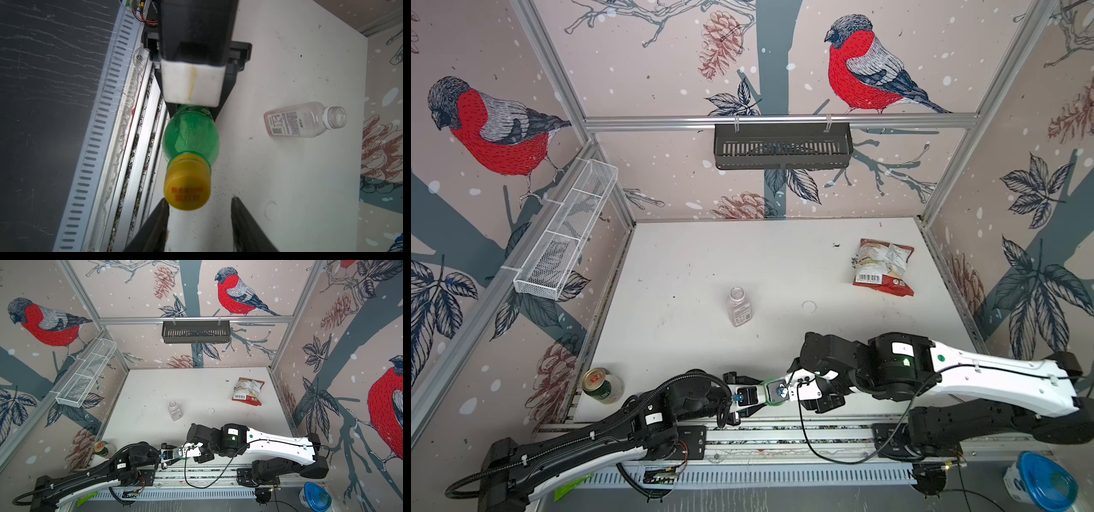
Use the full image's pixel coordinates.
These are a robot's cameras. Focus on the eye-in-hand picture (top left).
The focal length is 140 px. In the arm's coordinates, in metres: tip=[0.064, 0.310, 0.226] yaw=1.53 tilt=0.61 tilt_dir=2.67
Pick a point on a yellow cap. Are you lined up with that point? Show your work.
Yellow cap: at (187, 187)
Going straight down, the gripper lands at: (173, 157)
Gap right in the image ≈ -0.012 m, ignoring height (the point only appears right of the landing spot because of the viewpoint)
Gap up in the image ≈ 0.016 m, ignoring height (the point only appears below the landing spot because of the viewpoint)
Image right, in the arm's axes = (cos(yaw), sin(yaw)) = (cos(1.53), sin(1.53)) = (0.041, 0.999)
Image up, in the arm's axes = (-sin(yaw), cos(yaw)) = (-0.999, 0.041)
Move = gap right × image right + gap up × image up = -0.012 × (0.041, 0.999) + 0.016 × (-0.999, 0.041) = (-0.016, -0.011) m
New position = tip + move = (0.064, 0.310) + (-0.016, -0.011) = (0.048, 0.299) m
Distance to move = √((-0.016)² + (-0.011)²) = 0.019 m
Lined up (within 0.02 m)? 0.019 < 0.02, so yes
